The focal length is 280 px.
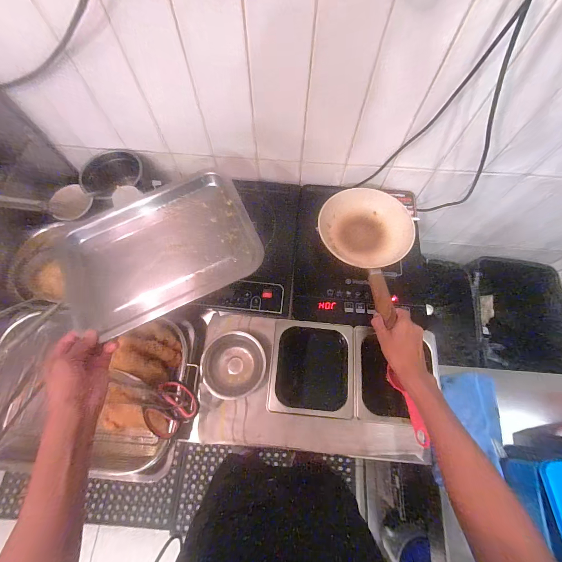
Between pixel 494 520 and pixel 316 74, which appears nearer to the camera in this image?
pixel 494 520

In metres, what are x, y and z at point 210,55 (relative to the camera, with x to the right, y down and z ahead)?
(-0.116, -0.372, 0.463)

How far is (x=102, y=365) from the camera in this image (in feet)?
1.350

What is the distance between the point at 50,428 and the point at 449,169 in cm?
85.9

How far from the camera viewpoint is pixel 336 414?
52.5 centimetres

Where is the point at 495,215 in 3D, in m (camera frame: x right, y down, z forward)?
(0.615, -0.188, 0.805)

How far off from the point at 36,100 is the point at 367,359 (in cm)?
85.0

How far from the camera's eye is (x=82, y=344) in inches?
16.36

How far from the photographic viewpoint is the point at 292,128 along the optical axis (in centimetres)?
57.8

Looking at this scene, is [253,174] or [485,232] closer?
[253,174]

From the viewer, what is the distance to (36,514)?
0.321 m

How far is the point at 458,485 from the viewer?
0.344m

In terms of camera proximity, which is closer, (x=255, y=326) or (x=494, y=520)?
(x=494, y=520)

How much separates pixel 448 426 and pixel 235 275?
38.2 cm

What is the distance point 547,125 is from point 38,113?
3.385 ft

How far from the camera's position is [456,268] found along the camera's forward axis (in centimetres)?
95.0

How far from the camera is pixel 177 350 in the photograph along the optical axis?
0.570 meters

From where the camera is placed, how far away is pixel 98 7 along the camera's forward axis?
415mm

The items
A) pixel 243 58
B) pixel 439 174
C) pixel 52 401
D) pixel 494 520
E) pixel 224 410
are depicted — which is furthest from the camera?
pixel 439 174

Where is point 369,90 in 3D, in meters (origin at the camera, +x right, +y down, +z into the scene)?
(0.155, -0.333, 0.491)

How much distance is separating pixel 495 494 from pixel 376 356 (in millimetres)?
254

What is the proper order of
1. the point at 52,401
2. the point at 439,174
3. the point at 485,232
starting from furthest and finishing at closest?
the point at 485,232 > the point at 439,174 > the point at 52,401

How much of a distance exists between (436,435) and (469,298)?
0.691 metres
